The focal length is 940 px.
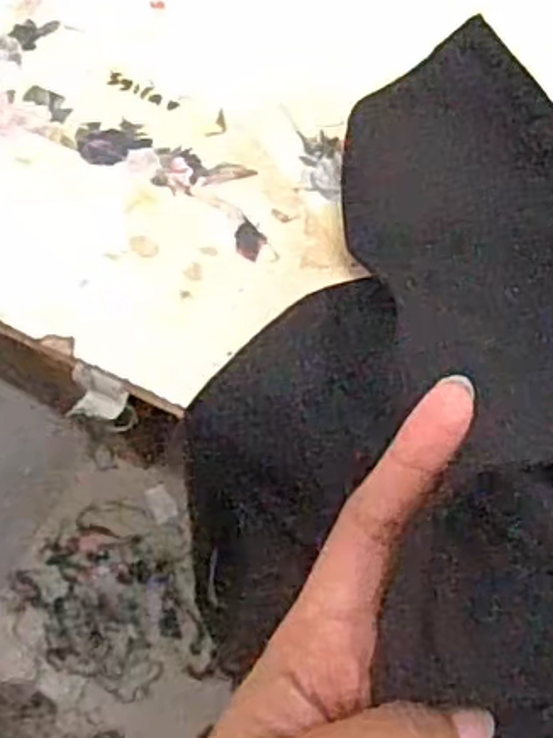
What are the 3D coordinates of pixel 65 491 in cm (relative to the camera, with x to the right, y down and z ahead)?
(-24.8, 14.2, 117.9)

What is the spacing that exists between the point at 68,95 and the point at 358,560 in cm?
34.9

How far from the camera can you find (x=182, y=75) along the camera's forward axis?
20.05 inches

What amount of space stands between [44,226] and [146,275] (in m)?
0.06

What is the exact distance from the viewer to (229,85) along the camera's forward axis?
1.656ft

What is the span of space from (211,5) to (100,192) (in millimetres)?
132

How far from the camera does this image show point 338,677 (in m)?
0.26

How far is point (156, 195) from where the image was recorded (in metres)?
0.48

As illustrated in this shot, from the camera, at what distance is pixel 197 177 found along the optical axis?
485 millimetres

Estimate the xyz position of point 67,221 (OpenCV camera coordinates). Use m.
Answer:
(-0.105, -0.076, 0.486)

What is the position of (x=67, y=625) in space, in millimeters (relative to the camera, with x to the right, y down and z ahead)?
(-236, 290, 1148)

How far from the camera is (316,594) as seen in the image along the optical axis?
10.33 inches

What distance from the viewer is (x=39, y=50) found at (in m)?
0.53

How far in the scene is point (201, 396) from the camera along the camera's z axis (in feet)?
1.44

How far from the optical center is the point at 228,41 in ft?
1.70

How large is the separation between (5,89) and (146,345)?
0.17 metres

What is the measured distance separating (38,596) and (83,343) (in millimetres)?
775
